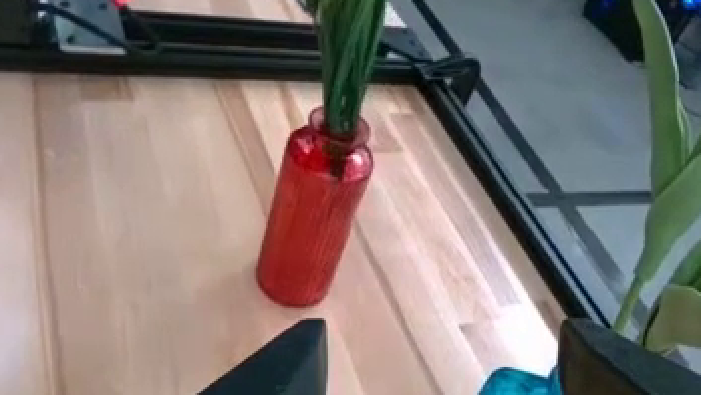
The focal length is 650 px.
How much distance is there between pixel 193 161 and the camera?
502 millimetres

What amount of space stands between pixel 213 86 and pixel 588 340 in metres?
0.523

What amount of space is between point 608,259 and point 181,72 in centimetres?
164.5

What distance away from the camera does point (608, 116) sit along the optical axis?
8.380ft

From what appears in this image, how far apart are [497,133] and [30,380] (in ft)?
6.678

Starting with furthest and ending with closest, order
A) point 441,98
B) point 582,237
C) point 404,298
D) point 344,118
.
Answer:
point 582,237 → point 441,98 → point 404,298 → point 344,118

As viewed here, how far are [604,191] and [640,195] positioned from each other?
16.0 cm

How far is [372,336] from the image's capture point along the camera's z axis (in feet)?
1.389

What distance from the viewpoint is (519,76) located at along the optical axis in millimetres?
2593

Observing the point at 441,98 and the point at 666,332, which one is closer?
the point at 666,332

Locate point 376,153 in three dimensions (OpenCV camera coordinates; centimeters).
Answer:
(2.4, -3.8, 57.1)

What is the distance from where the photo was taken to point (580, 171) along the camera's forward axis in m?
2.206

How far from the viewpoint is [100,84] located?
0.541 meters

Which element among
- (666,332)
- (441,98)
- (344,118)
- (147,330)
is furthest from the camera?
(441,98)

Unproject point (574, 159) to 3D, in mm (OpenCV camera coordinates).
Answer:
(797, -134, 2249)

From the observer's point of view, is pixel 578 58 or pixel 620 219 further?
pixel 578 58

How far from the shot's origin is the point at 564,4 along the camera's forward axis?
10.831 feet

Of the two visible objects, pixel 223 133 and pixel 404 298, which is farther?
pixel 223 133

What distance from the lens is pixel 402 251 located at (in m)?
0.489

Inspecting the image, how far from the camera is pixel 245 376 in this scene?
8.2 centimetres

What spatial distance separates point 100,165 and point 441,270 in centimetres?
25.9

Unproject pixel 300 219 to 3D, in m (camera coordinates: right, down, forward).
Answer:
(-0.028, 0.013, 0.378)

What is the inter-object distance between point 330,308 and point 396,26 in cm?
38.3
